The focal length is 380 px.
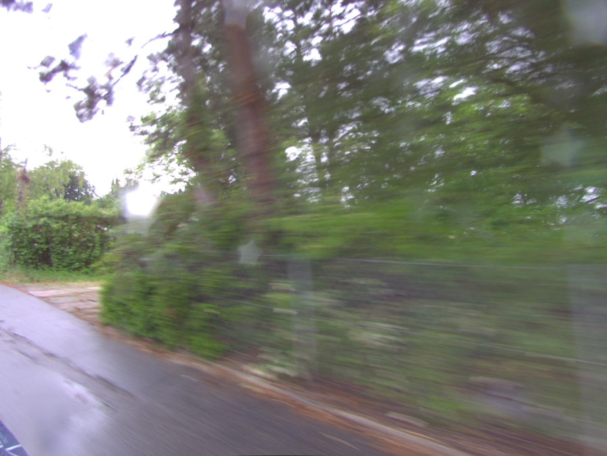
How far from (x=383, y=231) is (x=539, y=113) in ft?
4.29

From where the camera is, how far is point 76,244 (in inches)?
555

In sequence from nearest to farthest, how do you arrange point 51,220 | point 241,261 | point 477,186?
1. point 477,186
2. point 241,261
3. point 51,220

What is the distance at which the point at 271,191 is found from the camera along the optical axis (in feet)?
13.0

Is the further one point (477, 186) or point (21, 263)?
point (21, 263)

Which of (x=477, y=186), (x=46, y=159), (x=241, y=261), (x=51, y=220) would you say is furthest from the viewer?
(x=46, y=159)

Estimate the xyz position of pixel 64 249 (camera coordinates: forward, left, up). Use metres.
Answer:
(13.66, 8.92, -0.76)

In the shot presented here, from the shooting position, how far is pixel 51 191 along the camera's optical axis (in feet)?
71.6

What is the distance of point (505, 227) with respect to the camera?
2403mm

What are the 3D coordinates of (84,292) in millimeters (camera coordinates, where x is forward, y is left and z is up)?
(9911, 5915, -1692)

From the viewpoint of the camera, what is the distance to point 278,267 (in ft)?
13.4

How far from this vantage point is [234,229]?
4.35 meters

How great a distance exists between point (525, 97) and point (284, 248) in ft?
7.80

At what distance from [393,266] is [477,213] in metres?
1.10

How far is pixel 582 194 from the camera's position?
203cm

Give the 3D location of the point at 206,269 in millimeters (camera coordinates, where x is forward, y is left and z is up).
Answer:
(4783, 1235, -517)

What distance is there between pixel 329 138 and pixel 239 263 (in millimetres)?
1744

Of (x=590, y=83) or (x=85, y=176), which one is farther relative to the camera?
(x=85, y=176)

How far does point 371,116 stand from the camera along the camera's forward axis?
2.42 m

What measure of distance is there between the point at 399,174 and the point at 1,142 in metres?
23.2

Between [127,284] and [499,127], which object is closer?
[499,127]

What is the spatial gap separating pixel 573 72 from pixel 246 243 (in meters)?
3.13

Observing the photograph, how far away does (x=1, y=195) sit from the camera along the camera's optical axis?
17454 mm
